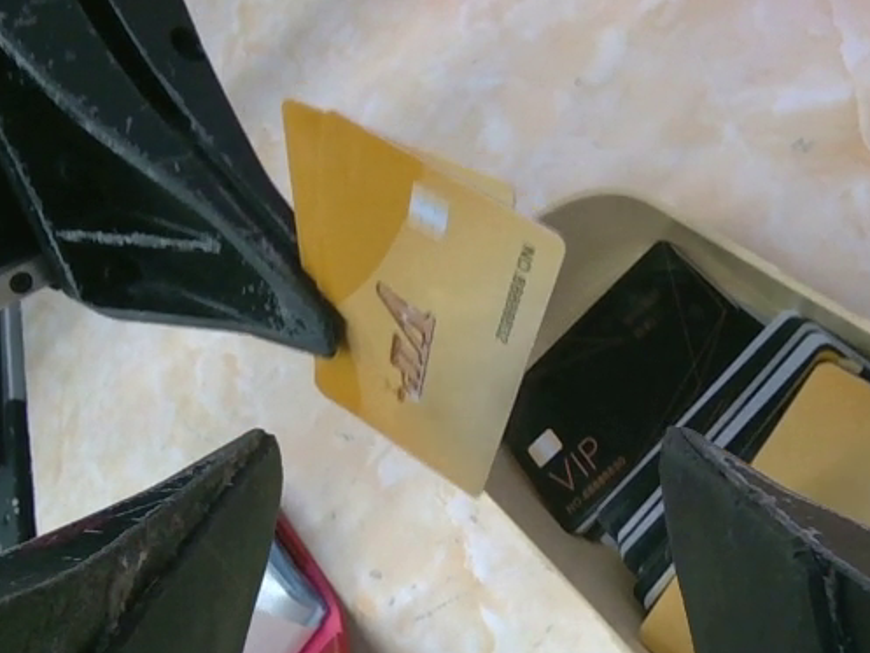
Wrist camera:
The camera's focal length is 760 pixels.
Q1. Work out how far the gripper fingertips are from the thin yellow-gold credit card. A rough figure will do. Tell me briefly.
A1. Around 0.04m to the thin yellow-gold credit card.

